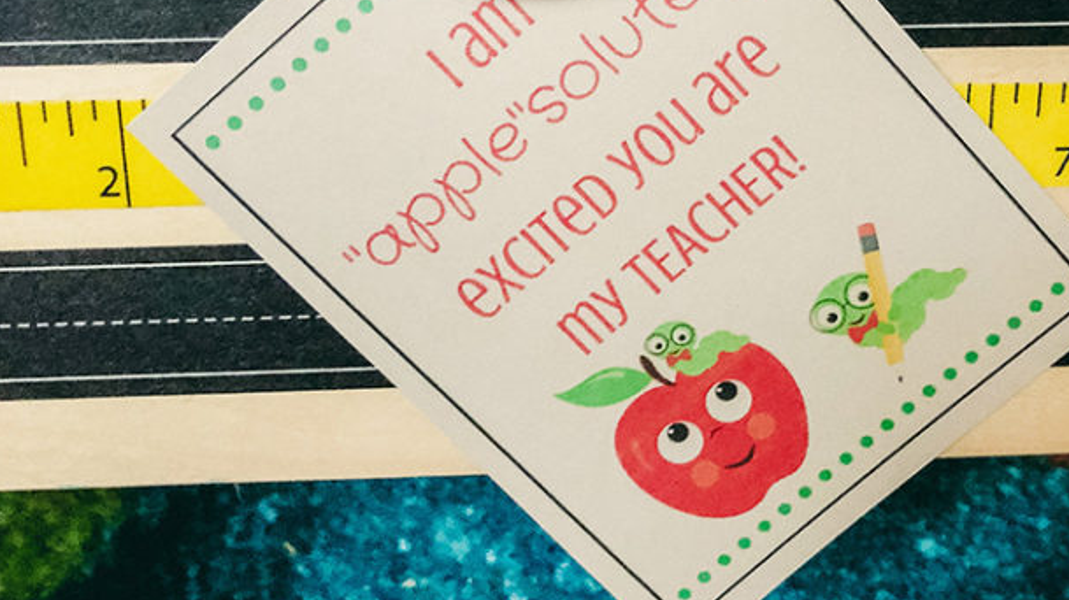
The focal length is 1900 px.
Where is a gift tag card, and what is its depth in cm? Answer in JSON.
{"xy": [648, 234], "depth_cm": 30.1}
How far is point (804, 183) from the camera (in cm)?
30.1
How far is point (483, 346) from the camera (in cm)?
30.6
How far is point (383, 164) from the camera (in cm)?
29.5
